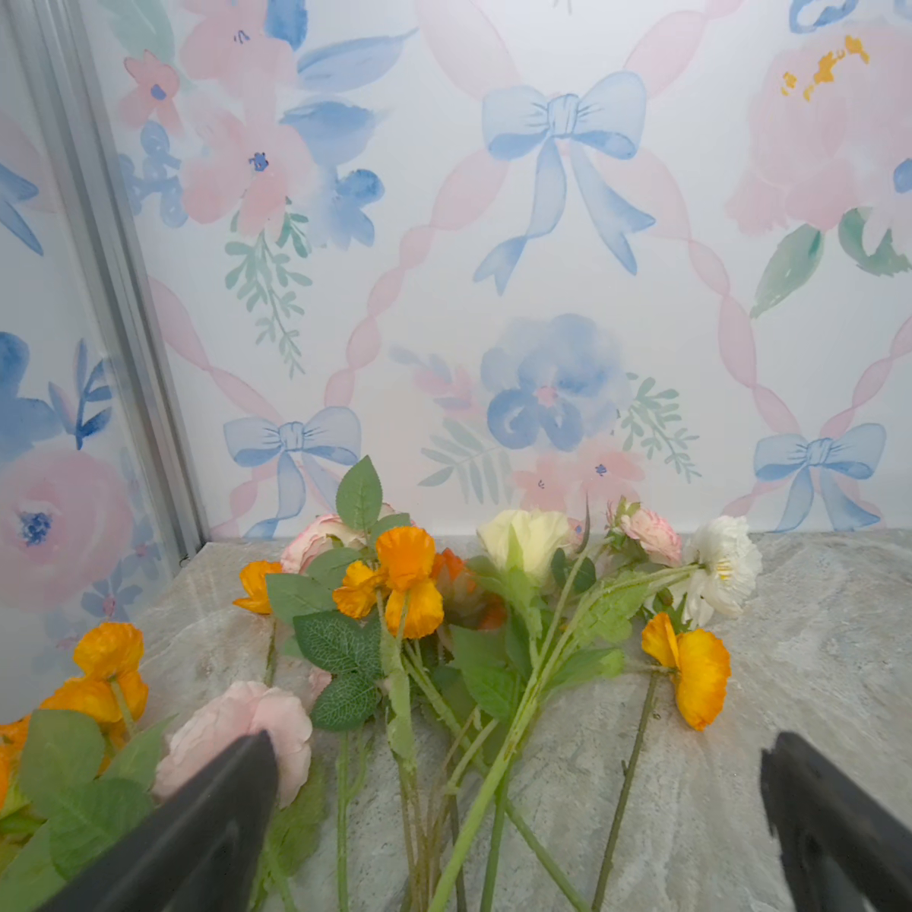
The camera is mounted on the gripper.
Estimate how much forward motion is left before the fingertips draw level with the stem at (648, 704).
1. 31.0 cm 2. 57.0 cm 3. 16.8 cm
3.
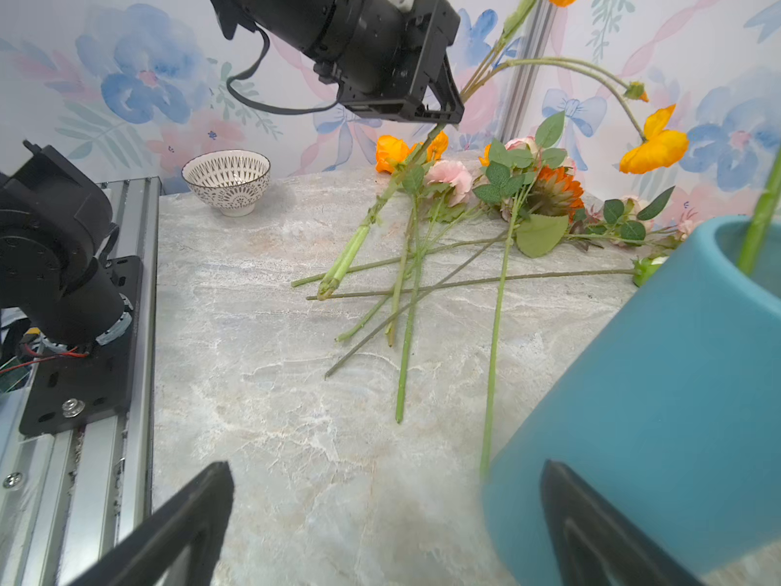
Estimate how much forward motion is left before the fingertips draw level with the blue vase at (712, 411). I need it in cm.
1.0 cm.
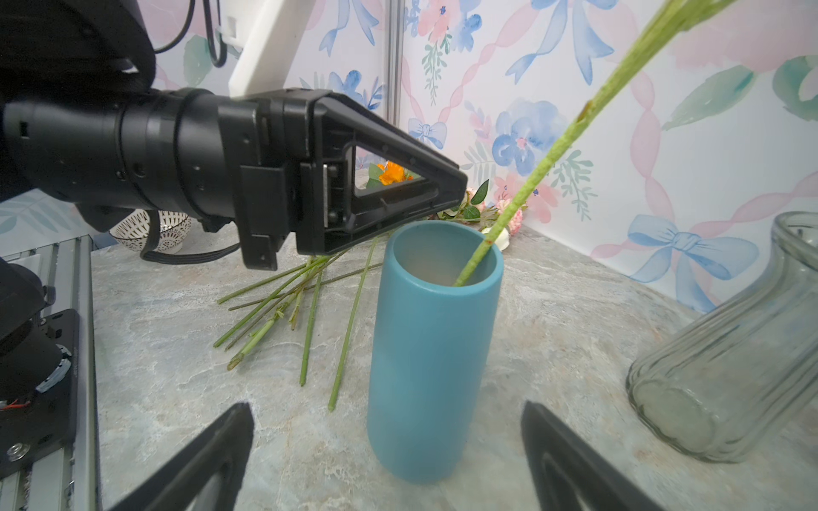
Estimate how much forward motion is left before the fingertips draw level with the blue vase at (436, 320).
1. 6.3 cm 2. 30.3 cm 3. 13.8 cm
1.
